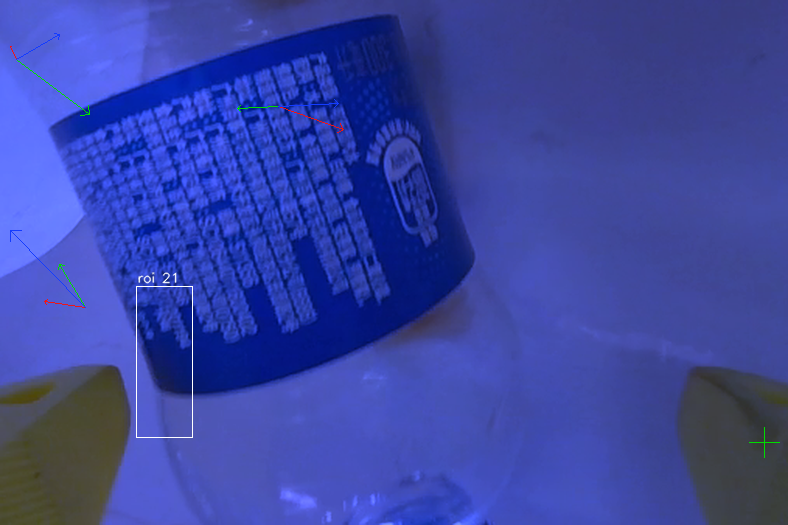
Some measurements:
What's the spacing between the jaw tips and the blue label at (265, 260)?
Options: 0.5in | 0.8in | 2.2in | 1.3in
1.3in
